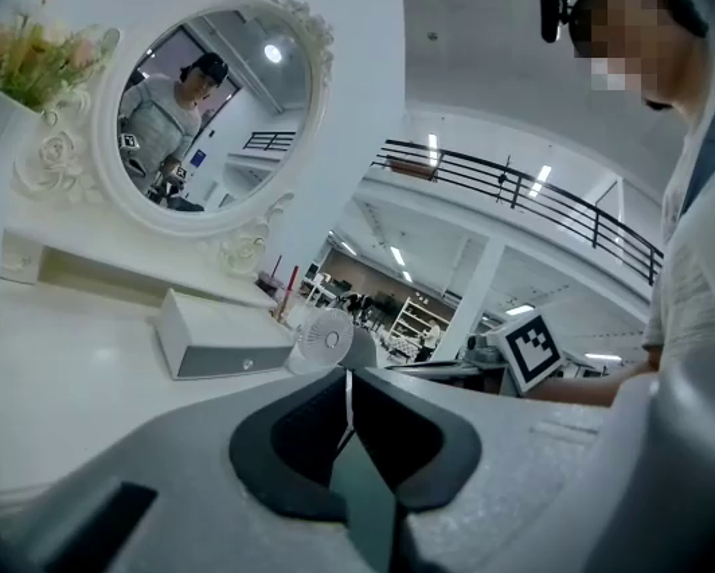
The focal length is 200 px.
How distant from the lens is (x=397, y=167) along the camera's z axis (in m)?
3.109

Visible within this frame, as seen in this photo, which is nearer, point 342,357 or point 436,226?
point 342,357

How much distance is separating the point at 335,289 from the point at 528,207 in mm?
4998

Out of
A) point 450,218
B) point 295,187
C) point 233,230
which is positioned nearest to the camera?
point 233,230

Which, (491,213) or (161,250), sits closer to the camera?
(161,250)

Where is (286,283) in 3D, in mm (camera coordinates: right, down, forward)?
(-291, -12, 809)

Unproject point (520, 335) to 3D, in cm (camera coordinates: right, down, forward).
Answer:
(15.9, 5.0, 16.8)

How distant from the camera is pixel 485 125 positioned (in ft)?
9.369

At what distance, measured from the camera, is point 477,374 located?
0.182 m

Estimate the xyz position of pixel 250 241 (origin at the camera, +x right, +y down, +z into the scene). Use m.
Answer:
(-0.318, -0.131, 0.549)

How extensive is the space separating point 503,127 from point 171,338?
4911 millimetres

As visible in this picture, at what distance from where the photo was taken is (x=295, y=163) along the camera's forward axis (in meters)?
0.545

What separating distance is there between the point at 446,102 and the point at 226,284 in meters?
4.731

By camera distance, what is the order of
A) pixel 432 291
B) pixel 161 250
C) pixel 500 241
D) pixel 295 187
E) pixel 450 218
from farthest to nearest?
pixel 432 291 > pixel 450 218 > pixel 500 241 > pixel 295 187 > pixel 161 250

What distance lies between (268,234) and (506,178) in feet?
11.627

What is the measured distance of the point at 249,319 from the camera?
0.414 m

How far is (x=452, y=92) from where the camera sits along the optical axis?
261.2 cm

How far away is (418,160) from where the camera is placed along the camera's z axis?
120.59 inches

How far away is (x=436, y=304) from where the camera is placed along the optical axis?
5169 millimetres

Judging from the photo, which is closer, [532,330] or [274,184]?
[532,330]

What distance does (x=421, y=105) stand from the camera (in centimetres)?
317.2

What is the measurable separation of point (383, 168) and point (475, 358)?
3731 mm

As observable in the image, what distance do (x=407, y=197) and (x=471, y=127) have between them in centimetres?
244.6
